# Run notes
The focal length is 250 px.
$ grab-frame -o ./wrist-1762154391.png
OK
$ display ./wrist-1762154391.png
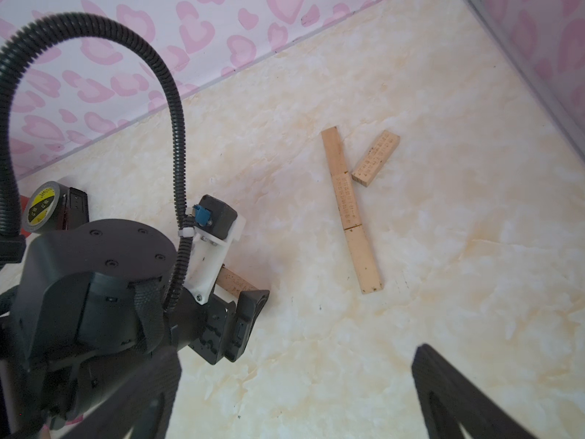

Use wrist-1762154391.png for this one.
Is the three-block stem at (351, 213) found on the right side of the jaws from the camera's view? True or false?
true

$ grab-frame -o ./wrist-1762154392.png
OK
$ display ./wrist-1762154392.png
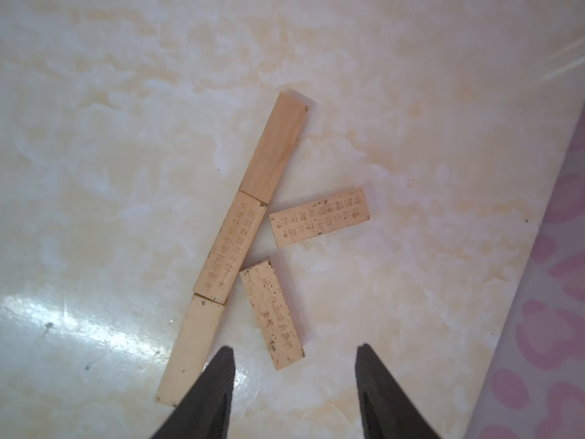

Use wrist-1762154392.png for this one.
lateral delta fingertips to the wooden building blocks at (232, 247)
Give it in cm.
Just about 4.4 cm to the left.

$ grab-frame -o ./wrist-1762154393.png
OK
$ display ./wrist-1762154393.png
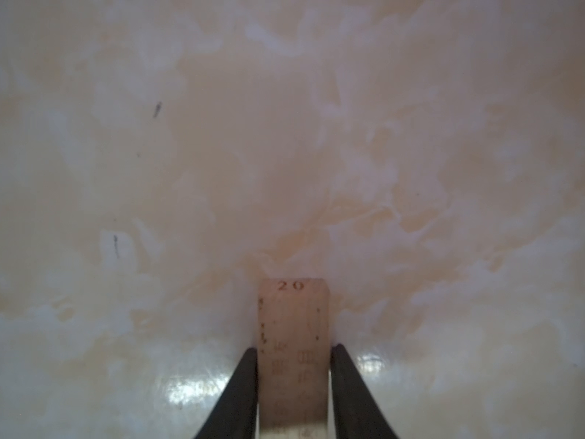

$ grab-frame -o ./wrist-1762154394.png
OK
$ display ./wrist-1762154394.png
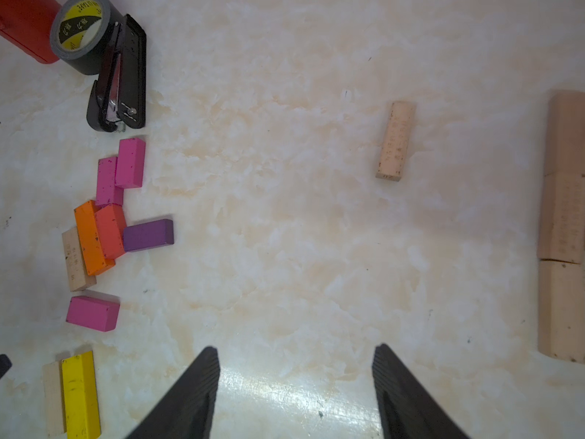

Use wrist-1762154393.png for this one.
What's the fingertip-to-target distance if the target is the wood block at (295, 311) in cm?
Around 2.8 cm to the wood block at (295, 311).

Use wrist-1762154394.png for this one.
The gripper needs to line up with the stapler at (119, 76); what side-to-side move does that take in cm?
23.2 cm to the left to line up with the stapler at (119, 76).

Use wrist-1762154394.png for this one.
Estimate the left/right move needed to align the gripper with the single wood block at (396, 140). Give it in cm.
That's 10.8 cm to the right.

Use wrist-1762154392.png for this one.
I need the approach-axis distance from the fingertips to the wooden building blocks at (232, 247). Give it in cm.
9.0 cm along the approach axis.

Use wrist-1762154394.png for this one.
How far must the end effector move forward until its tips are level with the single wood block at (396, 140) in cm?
Around 20.4 cm to go.

